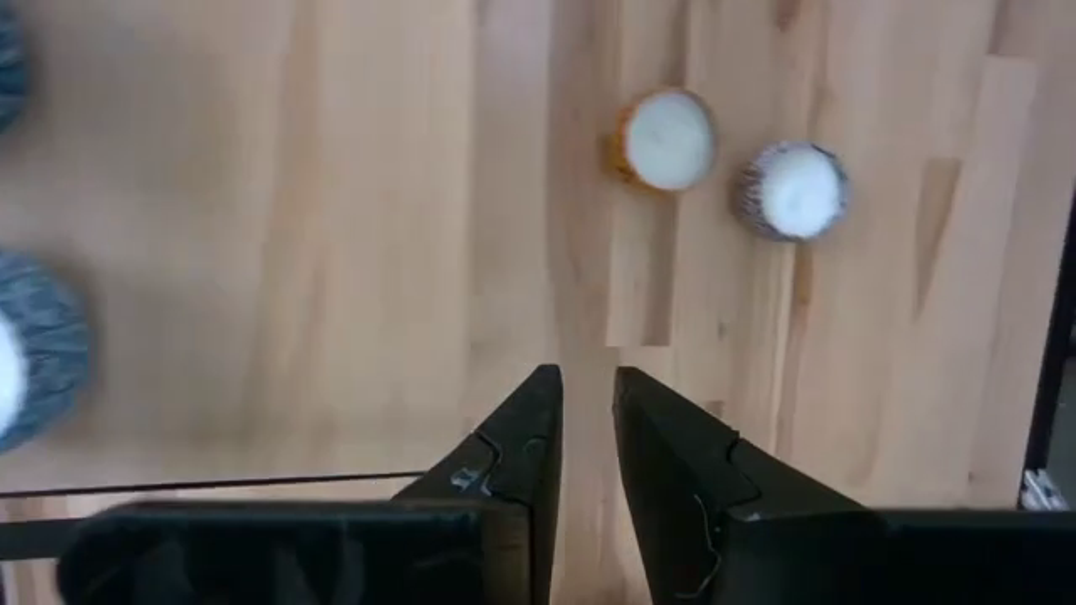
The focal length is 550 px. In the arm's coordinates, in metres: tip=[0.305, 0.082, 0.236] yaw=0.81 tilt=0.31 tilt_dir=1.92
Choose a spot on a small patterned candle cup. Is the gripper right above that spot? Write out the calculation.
Small patterned candle cup: pixel (42, 321)
Going straight down, the gripper lands at: (505, 311)
Error right in the picture ≈ -0.137 m
Error up in the picture ≈ 0.013 m
Picture right, in the arm's axes = (cos(yaw), sin(yaw)) = (cos(0.81), sin(0.81)) = (0.689, 0.724)
Picture up, in the arm's axes = (-sin(yaw), cos(yaw)) = (-0.724, 0.689)
Move = error right * picture right + error up * picture up = -0.137 * (0.689, 0.724) + 0.013 * (-0.724, 0.689) = (-0.104, -0.090) m
New position = tip + move = (0.305, 0.082) + (-0.104, -0.090) = (0.201, -0.008) m
Length of the move = sqrt((-0.104)^2 + (-0.090)^2) = 0.138 m
Lined up (within 0.02 m)? 0.138 >= 0.02, so no
